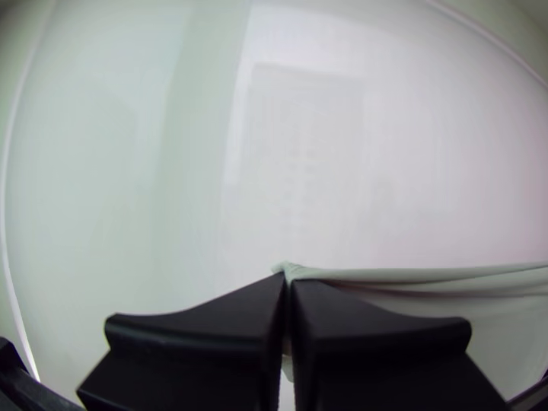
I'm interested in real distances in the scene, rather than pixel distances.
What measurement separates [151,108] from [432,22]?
0.72 m

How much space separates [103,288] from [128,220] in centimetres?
16.5

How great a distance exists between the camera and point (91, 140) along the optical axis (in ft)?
1.46

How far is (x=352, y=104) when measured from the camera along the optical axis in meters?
0.47

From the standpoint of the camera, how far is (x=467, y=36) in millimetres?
482

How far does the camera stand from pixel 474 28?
48.2cm

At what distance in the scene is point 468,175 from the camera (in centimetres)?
49.0

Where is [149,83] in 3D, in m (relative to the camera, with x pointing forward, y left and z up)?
(0.450, 0.255, 0.248)

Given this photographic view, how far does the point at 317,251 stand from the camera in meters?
0.47

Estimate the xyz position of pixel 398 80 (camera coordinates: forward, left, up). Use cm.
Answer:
(47.6, -26.5, 27.3)

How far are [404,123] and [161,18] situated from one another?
0.59 meters

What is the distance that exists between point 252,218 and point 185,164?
157mm

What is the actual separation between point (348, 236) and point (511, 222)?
0.51 meters

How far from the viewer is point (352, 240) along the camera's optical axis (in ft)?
1.56

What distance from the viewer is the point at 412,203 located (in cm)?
48.2

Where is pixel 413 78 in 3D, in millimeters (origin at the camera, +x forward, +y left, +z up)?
(478, -308, 288)

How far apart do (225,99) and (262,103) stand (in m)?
0.07

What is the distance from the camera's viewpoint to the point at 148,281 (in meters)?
0.46
